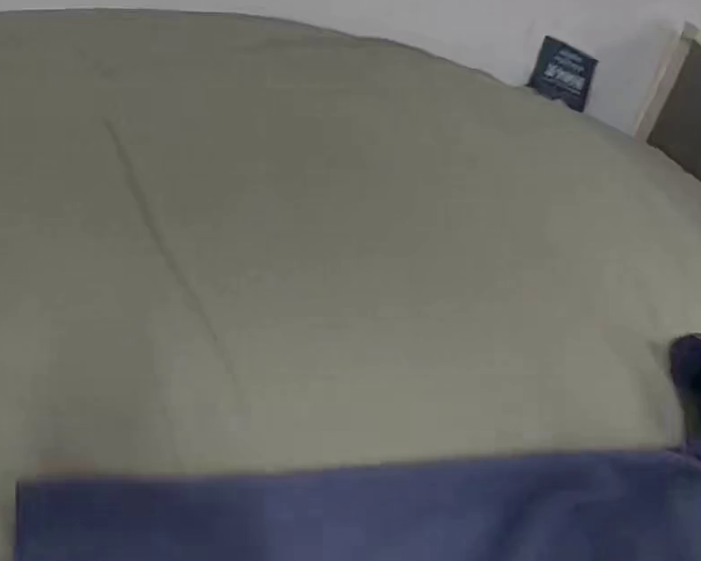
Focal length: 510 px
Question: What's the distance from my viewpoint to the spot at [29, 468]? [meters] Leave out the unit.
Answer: 0.150

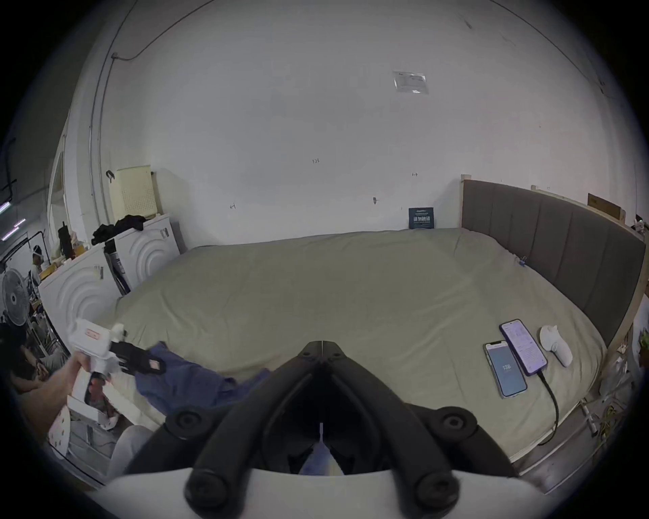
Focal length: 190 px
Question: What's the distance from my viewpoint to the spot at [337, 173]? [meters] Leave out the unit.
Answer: 1.103

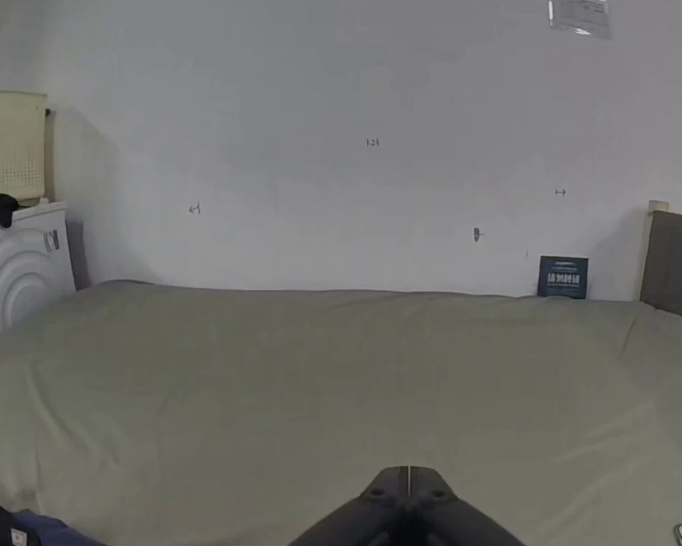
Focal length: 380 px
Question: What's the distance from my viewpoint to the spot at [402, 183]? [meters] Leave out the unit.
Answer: 1.178

